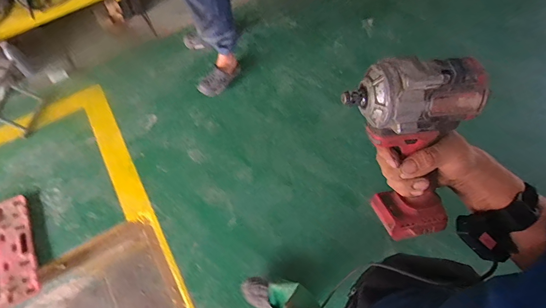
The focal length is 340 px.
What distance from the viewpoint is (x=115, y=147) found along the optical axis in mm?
1709

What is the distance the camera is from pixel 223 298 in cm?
141.3

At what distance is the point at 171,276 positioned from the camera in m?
1.474

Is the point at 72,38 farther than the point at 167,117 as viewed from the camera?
Yes

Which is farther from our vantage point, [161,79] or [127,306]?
[161,79]

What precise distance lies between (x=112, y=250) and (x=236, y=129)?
0.829 m

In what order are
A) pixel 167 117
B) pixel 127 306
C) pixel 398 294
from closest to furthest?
pixel 398 294 → pixel 127 306 → pixel 167 117

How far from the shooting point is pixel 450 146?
14.02 inches

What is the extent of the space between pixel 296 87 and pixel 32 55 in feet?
4.884

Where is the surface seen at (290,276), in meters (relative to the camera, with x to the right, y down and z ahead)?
(0.074, 0.527, 1.446)

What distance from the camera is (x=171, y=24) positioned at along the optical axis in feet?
7.028

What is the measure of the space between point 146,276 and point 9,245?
0.599 metres

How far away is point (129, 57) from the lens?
6.388 ft

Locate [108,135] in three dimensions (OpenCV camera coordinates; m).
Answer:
(-0.853, -0.094, 1.747)

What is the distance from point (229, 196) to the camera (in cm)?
159.3

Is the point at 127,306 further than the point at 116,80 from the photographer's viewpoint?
No

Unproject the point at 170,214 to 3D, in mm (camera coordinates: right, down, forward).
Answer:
(-478, 280, 1563)

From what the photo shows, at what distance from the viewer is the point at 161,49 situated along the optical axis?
1.973 m

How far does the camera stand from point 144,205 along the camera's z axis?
1.596 metres

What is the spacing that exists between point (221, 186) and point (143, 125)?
54.3cm

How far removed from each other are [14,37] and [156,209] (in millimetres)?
1237

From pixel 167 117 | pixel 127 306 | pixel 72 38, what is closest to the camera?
pixel 127 306

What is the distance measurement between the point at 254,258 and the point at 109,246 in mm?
684
